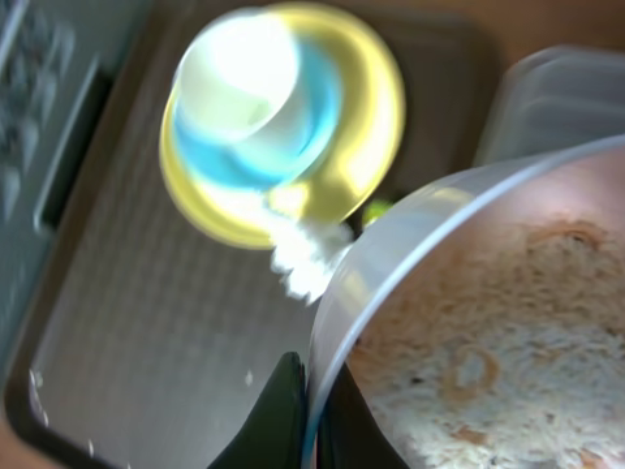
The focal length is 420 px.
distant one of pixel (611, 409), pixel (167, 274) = pixel (167, 274)
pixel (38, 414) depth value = 34.1 centimetres
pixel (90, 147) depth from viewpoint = 36.0 centimetres
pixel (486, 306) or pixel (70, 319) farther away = pixel (70, 319)
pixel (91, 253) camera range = 35.4 centimetres
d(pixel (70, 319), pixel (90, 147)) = 14.7 centimetres
